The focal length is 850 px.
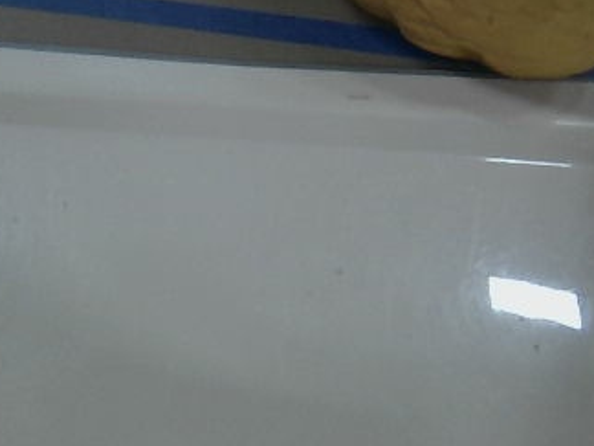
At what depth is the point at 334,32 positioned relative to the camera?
0.842 feet

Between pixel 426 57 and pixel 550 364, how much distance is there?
0.10 m

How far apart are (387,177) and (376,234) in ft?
0.06

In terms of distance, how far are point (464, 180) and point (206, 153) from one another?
0.07 meters

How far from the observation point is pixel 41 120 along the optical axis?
0.753ft

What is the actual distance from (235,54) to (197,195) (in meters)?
0.05

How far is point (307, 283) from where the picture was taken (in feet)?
0.70

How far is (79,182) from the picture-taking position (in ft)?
0.73

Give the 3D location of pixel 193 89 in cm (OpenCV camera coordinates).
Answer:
(-2.9, -3.7, 23.6)

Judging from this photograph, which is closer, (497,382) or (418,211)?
(497,382)

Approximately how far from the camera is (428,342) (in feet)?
0.69

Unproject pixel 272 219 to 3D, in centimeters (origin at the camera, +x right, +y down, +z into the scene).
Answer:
(-0.6, -0.1, 22.2)

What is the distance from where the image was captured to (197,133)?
0.762ft

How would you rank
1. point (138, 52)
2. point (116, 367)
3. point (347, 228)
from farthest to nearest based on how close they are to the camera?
point (138, 52) > point (347, 228) > point (116, 367)

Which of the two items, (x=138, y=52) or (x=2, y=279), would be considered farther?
(x=138, y=52)

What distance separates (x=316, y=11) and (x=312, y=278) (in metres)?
0.09

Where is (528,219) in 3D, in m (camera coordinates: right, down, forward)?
(0.060, -0.001, 0.229)

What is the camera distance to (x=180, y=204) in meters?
0.22

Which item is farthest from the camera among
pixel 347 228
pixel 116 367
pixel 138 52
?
pixel 138 52

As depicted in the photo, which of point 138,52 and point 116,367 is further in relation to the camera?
point 138,52

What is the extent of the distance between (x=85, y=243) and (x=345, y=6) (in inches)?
4.28

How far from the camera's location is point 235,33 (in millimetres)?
253

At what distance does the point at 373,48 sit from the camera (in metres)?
0.25
